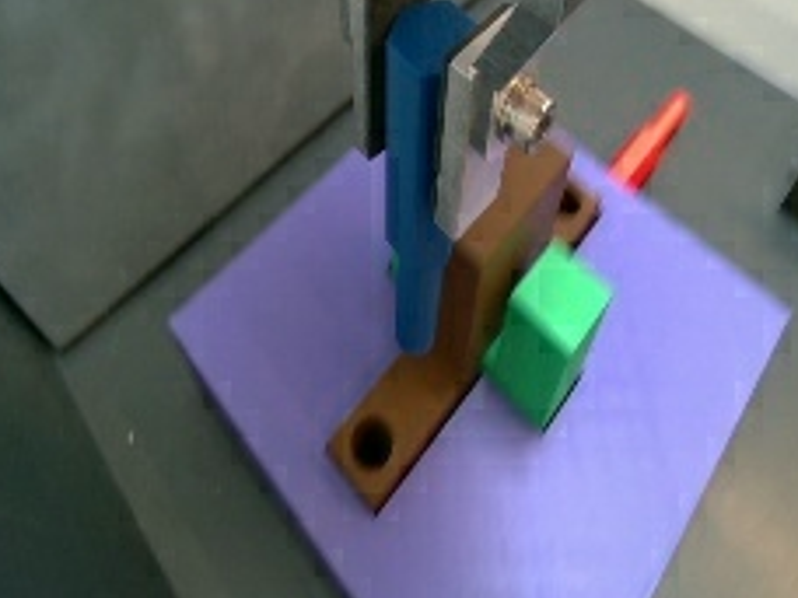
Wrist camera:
- How far is the brown bar at x=481, y=295 away from the green block at x=544, y=340? In cm, please. No need to be exact. Don't use digits.
- three centimetres
- Width across the green block, please. In cm, please. No need to be exact. Don't use digits.
- three centimetres
- Would you say the board or the green block is farther from the camera?
- the board
